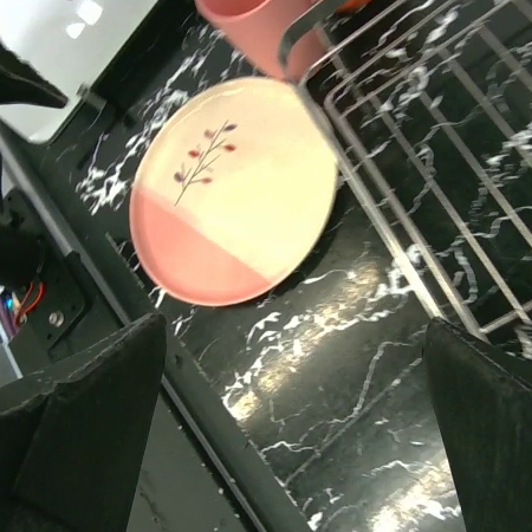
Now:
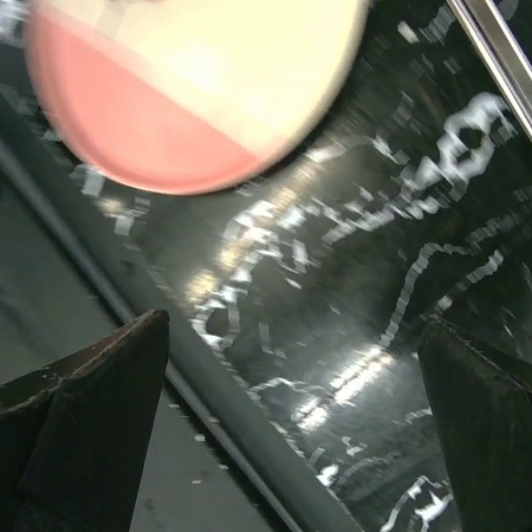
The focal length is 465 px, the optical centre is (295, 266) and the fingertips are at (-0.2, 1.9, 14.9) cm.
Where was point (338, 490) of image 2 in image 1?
out of view
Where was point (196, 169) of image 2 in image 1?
[229, 289]
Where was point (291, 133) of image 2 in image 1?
[292, 265]
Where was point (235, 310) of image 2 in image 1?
[251, 389]
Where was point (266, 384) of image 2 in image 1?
[271, 446]
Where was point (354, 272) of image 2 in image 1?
[333, 360]
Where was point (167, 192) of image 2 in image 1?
[209, 304]
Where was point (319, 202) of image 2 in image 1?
[310, 311]
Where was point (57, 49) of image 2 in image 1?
[143, 211]
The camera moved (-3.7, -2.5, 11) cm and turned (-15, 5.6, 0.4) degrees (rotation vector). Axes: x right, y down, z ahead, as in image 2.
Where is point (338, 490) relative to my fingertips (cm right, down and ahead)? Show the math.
Match in image 1: out of view, so can't triangulate
Depth ~ 25.6 cm
Right of the camera = (x - centre x) * depth / focal length = (338 - 295) * 25.6 / 465 = 2.4 cm
Down from the camera = (y - centre y) * depth / focal length = (490 - 266) * 25.6 / 465 = 12.3 cm
From the fingertips = (right, down, depth) - fingertips = (2.4, 12.3, 25.6) - (-0.2, 1.9, 14.9) = (2.6, 10.4, 10.7) cm
Is that point where the fingertips would close? no
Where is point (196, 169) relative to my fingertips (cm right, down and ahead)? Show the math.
Match in image 1: (229, 289)
Lens distortion: small
With the camera's turn undone = (229, 289) rotated by (15, -5.6, -0.4) degrees = (179, 166)
Disparity in x = 179 - 196 = -17 px
Pixels from centre = 179 - 295 = -116 px
Depth = (focal length * move right - pixels from centre * move ahead) / disparity = (465 * (-3.7) - (-116) * 11) / (-17) = (-1720.5 - (-1276)) / (-17) = -444.5 / (-17) = 26.1 cm
Right of the camera = (x - centre x) * depth / focal length = (196 - 295) * 26.1 / 465 = -5.6 cm
Down from the camera = (y - centre y) * depth / focal length = (169 - 266) * 26.1 / 465 = -5.4 cm
From the fingertips = (right, down, depth) - fingertips = (-5.6, -5.4, 26.1) - (-0.2, 1.9, 14.9) = (-5.4, -7.3, 11.2) cm
Is that point where the fingertips would close? no
